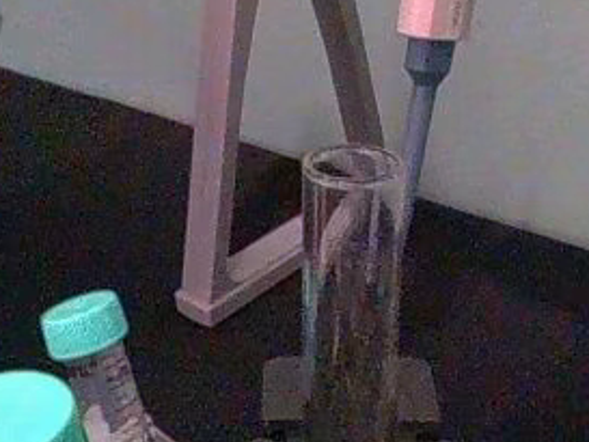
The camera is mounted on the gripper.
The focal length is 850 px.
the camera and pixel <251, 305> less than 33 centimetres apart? nope
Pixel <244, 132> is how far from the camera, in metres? 0.628 metres from the camera.
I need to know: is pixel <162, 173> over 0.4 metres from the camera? yep
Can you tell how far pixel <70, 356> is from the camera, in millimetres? About 230 millimetres from the camera.
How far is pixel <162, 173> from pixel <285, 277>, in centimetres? Roughly 16.1 centimetres in a straight line.
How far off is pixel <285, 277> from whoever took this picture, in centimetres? Close to 46.9 centimetres.
